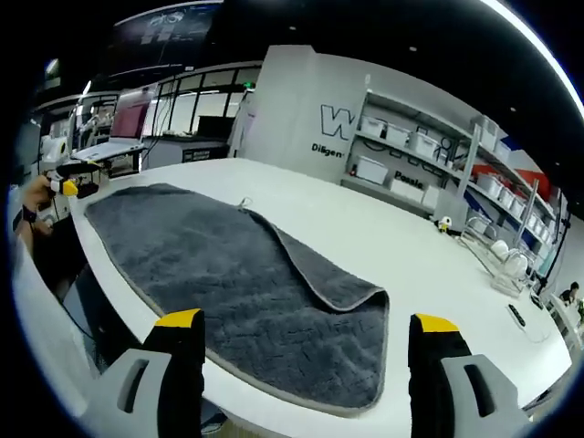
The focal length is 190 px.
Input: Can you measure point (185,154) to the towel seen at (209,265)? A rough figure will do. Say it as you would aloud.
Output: two hundred forty-two centimetres
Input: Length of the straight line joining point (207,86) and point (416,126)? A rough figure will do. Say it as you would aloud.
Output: four hundred forty-seven centimetres
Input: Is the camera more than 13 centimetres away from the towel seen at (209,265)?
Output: yes
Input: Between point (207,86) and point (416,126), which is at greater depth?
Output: point (207,86)
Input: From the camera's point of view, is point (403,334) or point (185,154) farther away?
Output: point (185,154)
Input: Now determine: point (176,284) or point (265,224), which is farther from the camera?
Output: point (265,224)
